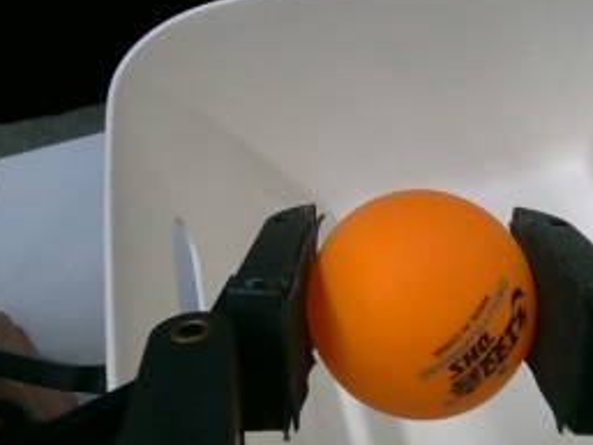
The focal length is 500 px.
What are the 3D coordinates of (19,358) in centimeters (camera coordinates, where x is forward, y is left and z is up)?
(16.9, 8.5, -4.2)

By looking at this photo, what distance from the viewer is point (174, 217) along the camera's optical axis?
17.3 cm

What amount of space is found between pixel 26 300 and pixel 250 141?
17.1 cm

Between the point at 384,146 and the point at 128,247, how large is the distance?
0.147 meters

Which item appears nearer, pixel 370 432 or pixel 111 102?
pixel 111 102

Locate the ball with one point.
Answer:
(418, 303)

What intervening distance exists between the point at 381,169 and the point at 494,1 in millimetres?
98

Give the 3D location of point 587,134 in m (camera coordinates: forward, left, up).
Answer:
(0.264, -0.165, 0.050)

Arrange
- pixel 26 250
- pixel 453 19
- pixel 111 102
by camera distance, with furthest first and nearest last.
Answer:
pixel 26 250 > pixel 453 19 > pixel 111 102

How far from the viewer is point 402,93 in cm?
21.9

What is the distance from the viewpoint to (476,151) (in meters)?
0.261

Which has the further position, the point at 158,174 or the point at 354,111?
the point at 354,111

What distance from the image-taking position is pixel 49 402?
18.5cm

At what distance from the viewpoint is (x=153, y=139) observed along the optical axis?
0.559ft

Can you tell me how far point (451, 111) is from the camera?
9.21 inches

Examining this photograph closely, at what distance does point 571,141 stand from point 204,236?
8.26 inches

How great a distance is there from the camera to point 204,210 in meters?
0.199

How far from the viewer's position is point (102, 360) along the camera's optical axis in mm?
273
